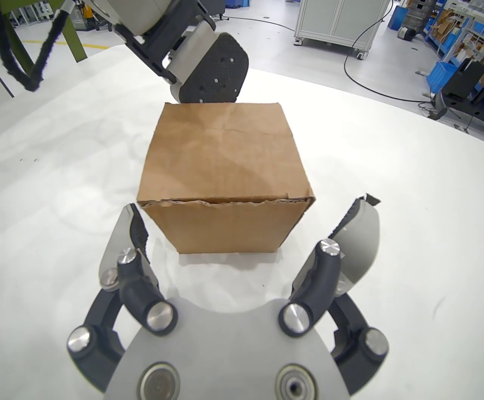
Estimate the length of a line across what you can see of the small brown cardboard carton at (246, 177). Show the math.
Physical size ≈ 7.8 cm
Opposite edges: (141, 178), (306, 177)
Size in the image = sqrt((306 - 141)^2 + (178 - 177)^2) = 165 px
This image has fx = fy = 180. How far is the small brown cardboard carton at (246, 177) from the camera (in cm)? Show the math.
Depth = focal length * physical size / size in the image = 180 * 7.8 / 165 = 8.5 cm
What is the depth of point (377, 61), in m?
2.090
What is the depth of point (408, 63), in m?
2.126
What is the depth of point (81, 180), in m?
0.192
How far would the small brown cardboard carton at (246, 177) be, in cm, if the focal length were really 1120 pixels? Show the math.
Depth = focal length * physical size / size in the image = 1120 * 7.8 / 165 = 52.9 cm
